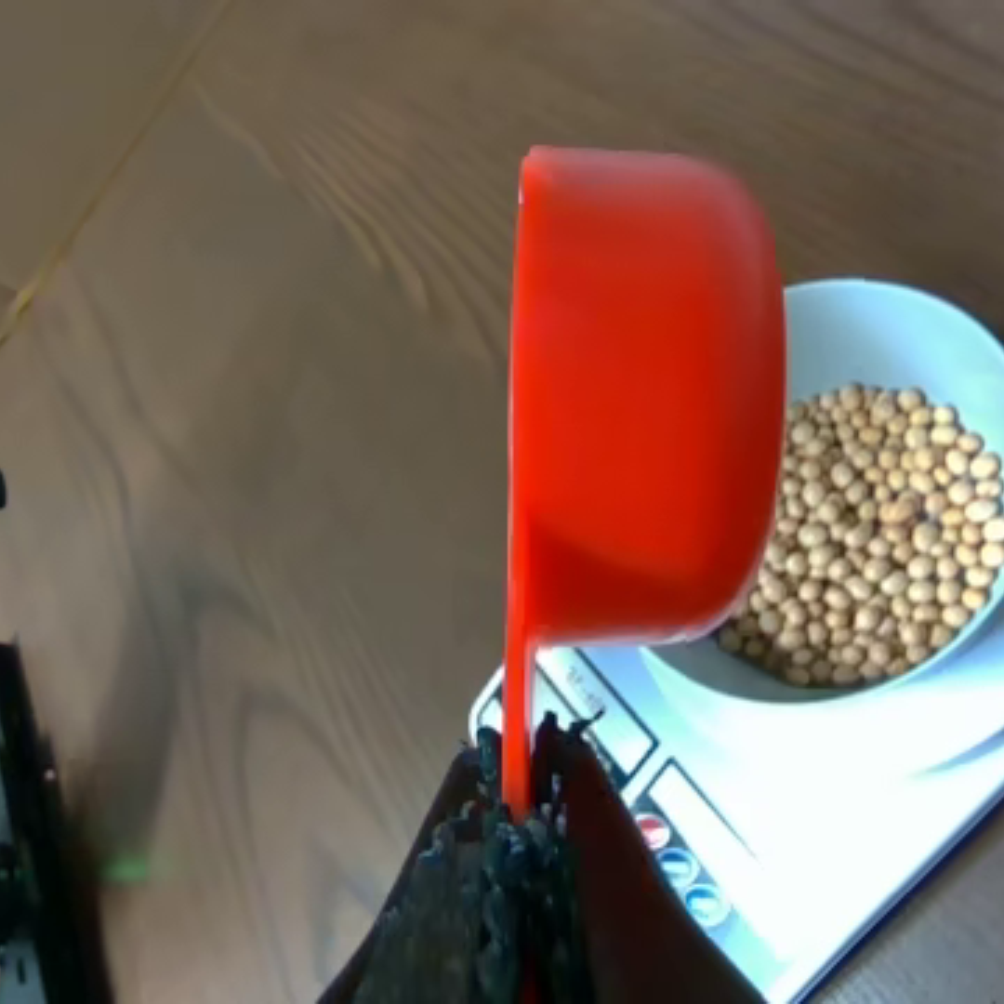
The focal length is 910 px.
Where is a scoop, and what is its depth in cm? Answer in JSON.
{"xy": [648, 366], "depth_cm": 9.0}
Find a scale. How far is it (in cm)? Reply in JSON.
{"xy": [969, 723], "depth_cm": 23.7}
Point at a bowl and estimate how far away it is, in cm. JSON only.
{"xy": [877, 333], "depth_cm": 25.2}
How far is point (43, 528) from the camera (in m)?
0.691
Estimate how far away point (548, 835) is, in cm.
7.5
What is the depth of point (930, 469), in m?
0.255
